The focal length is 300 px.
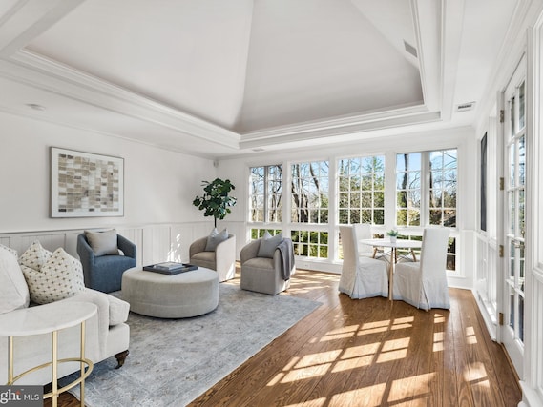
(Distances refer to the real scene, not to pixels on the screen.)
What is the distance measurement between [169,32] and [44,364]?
314 cm

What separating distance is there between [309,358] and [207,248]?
316 cm

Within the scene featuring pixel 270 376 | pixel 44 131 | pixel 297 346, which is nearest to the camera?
pixel 270 376

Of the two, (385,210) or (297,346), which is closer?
(297,346)

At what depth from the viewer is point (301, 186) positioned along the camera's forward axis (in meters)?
6.06

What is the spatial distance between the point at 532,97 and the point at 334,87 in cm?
268

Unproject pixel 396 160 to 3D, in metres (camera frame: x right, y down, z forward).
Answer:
(2.12, -0.73, 4.98)

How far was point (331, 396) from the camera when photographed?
1.89 metres

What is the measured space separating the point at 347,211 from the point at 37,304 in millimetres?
4566

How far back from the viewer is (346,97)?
13.8 ft

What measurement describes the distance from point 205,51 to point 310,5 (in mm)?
1387

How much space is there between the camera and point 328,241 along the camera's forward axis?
562cm

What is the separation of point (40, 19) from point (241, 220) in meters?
4.98

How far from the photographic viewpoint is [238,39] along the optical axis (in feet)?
12.3

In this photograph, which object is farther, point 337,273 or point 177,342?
point 337,273

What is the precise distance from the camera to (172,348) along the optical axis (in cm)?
255

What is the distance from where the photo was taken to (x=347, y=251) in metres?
4.08

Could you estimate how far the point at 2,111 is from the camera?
3867 mm

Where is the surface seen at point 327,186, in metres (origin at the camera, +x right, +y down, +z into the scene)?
(1.09, -0.33, 5.72)

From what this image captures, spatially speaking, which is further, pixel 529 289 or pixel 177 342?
pixel 177 342

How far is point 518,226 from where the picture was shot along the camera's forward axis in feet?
7.05

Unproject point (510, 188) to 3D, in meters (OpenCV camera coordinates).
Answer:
(1.95, -0.12, 2.36)

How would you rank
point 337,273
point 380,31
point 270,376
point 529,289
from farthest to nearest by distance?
point 337,273 → point 380,31 → point 270,376 → point 529,289
